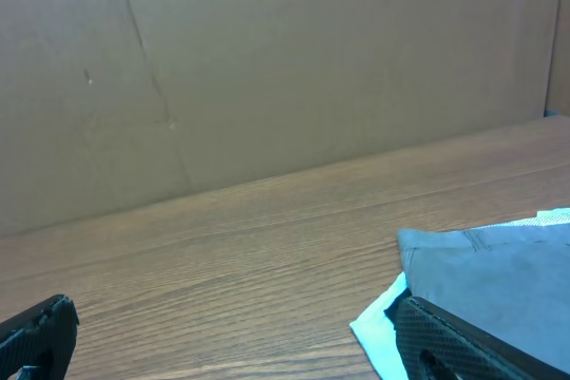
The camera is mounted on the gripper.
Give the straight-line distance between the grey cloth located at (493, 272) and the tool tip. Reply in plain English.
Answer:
That's about 325 mm.
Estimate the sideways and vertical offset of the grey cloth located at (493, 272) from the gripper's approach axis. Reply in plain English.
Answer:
You'd move 236 mm right and 129 mm down.
